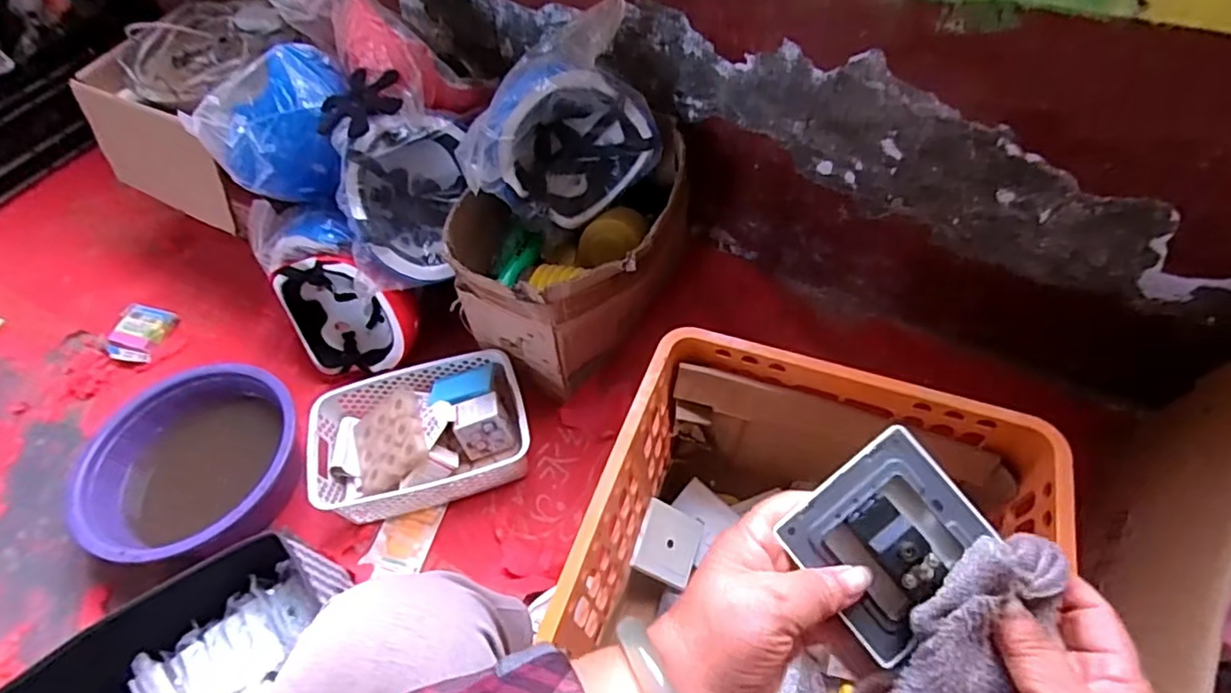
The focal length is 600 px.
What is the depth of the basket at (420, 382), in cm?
87.1
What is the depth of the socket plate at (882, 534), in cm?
29.6
